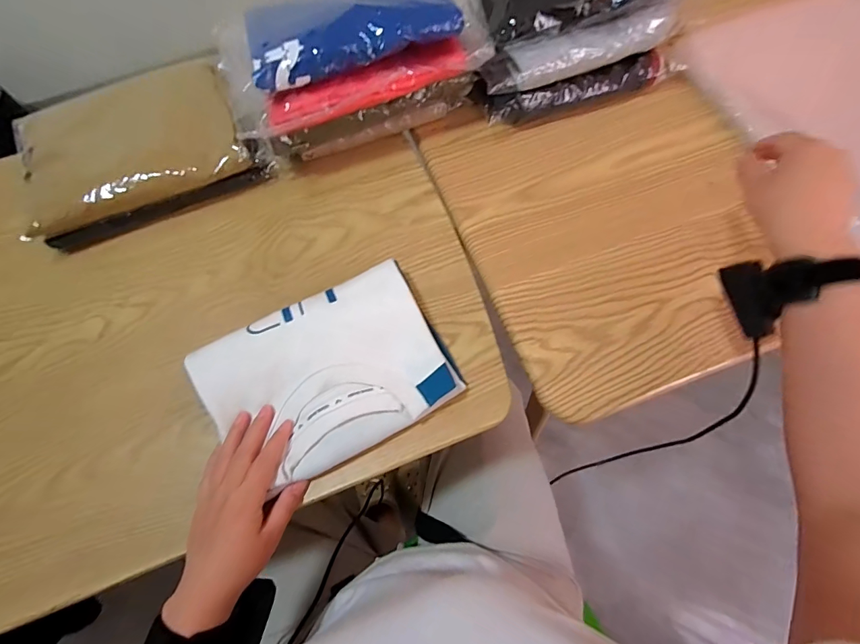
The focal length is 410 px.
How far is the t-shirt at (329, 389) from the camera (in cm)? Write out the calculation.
Edge pixels: (218, 437), (430, 326)
True size ≈ 24.0 cm
Size in the image = √((430 - 218)² + (437 - 326)²) = 239 px
Depth = focal length × true size / size in the image = 410 × 24.0 / 239 = 41.2 cm
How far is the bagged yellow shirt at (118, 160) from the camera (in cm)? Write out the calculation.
Edge pixels: (25, 181), (230, 109)
True size ≈ 27.2 cm
Size in the image = √((230 - 25)² + (181 - 109)²) = 217 px
Depth = focal length × true size / size in the image = 410 × 27.2 / 217 = 51.4 cm
